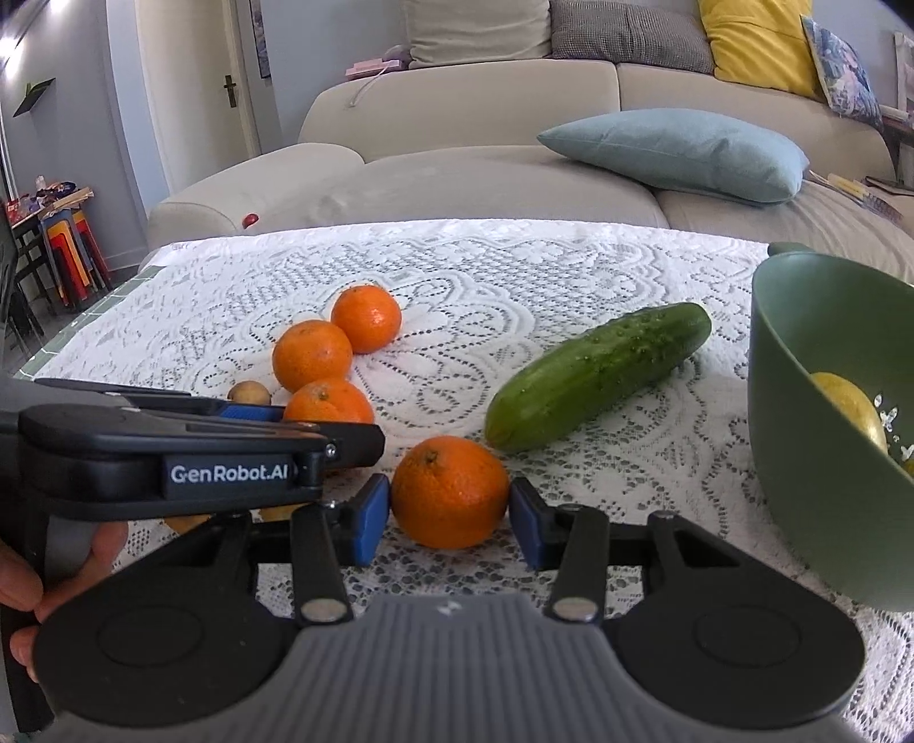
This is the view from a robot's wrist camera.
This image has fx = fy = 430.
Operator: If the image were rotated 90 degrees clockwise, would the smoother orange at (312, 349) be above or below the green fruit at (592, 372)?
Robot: above
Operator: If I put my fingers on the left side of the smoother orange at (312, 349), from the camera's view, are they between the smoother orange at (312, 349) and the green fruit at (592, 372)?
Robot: no
